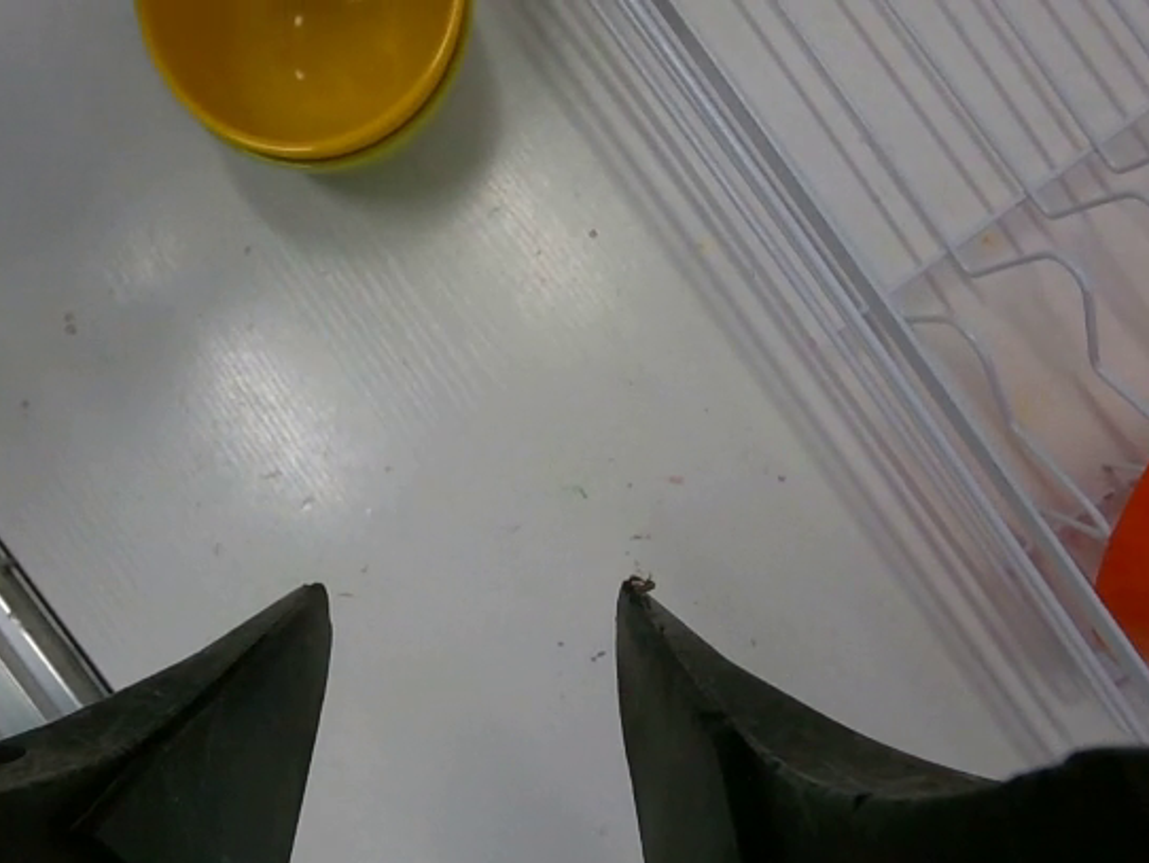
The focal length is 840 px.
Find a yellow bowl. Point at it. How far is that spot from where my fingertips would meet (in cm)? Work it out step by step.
Where the fingertips would meet: at (468, 608), depth ≈ 14.9 cm
Yellow bowl: at (304, 83), depth ≈ 30.8 cm
Ahead = object depth - fingertip depth = 30.8 - 14.9 = 15.9 cm
Right of the fingertips ≈ -6.7 cm
Down from the fingertips ≈ -17.5 cm
Distance = sqrt(ahead^2 + right^2 + down^2) = sqrt(15.9^2 + (-6.7)^2 + (-17.5)^2) = 24.6 cm
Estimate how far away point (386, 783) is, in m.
0.355
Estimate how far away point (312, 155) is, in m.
0.279
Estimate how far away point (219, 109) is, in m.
0.286
